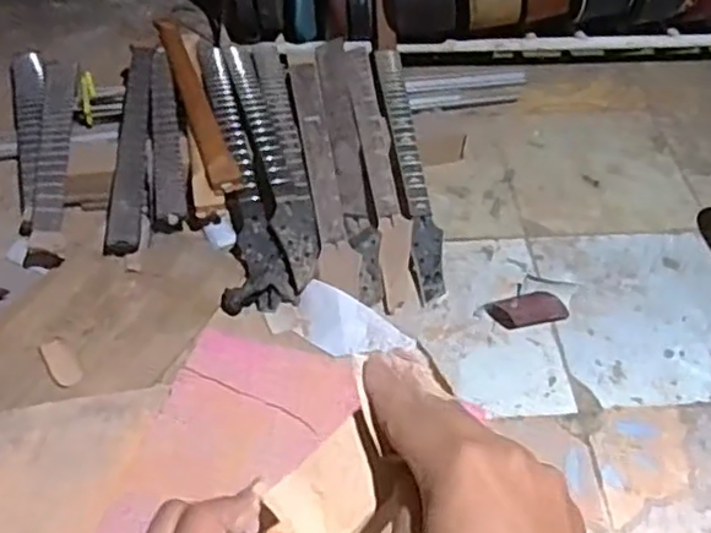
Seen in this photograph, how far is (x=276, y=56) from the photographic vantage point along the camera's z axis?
1.65m

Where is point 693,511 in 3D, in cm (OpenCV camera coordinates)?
(52.5, 38.1, 111.6)

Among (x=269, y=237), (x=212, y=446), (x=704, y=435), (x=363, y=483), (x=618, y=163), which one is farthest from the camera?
(x=618, y=163)

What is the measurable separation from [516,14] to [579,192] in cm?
42.5

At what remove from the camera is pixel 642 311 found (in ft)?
4.45

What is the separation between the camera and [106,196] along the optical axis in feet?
4.82

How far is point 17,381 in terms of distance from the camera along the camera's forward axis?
1236 millimetres

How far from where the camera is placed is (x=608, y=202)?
154.7 centimetres

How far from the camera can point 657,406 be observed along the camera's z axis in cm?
123.4

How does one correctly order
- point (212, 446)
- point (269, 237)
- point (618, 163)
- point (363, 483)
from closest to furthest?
1. point (363, 483)
2. point (212, 446)
3. point (269, 237)
4. point (618, 163)

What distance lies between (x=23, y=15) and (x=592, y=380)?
5.535 feet

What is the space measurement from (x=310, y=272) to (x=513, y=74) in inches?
32.48

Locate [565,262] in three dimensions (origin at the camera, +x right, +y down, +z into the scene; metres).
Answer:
(0.418, -0.007, 1.434)

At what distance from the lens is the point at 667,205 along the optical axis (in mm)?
1544

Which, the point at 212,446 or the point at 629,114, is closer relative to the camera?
the point at 212,446

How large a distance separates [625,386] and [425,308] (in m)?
0.38

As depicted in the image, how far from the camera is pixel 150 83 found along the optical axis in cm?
155.3

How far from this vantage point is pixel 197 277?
1.38m

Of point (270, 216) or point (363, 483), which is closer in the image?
point (363, 483)

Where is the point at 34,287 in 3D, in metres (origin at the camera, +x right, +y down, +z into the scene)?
(-0.583, 0.038, 1.343)

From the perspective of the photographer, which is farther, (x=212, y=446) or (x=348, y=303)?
(x=348, y=303)

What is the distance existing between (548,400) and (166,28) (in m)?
1.14

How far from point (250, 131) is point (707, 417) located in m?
1.01
